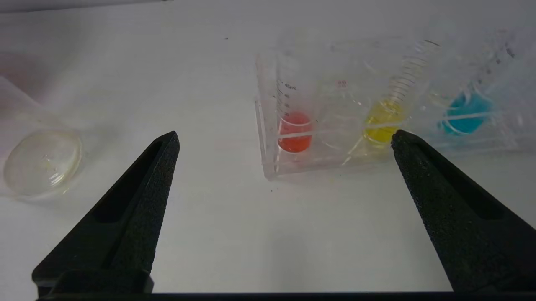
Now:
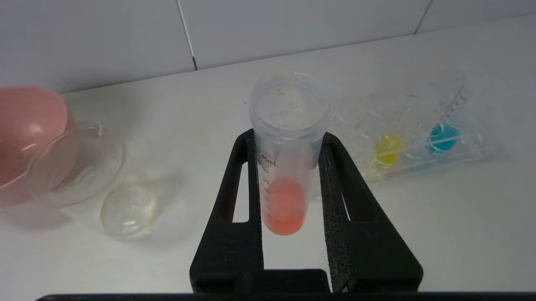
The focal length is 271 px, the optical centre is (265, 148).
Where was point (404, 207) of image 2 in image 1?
[393, 201]
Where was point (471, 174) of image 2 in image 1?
[495, 167]
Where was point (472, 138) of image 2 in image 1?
[507, 120]
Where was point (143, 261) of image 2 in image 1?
[44, 230]
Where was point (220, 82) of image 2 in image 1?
[187, 16]
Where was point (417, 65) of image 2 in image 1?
[449, 16]
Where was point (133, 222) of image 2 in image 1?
[43, 179]
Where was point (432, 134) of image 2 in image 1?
[451, 107]
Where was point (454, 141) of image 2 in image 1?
[480, 120]
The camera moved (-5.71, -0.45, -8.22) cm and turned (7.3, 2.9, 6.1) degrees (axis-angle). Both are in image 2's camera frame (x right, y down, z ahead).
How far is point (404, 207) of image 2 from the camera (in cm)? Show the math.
In image 1: (393, 201)
Lens distortion: small
Corrected for the turn = (393, 201) rotated by (-7.3, -2.9, -6.1) degrees = (387, 223)
Disparity in x = 387 - 404 = -17 px
Pixels from centre = 387 - 265 = 122 px
Depth = (focal length × move right - pixels from centre × move ahead) / disparity = (271 × (-5.71) - 122 × (-8.22)) / (-17) = (-1547.41 - (-1002.84)) / (-17) = -544.57 / (-17) = 32.0 cm
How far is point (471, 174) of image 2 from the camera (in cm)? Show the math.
In image 1: (495, 167)
Lens distortion: small
Corrected for the turn = (495, 167) rotated by (-7.3, -2.9, -6.1) degrees = (477, 177)
Disparity in x = 477 - 471 = 6 px, too small to triangulate
Depth ≈ 34.1 cm
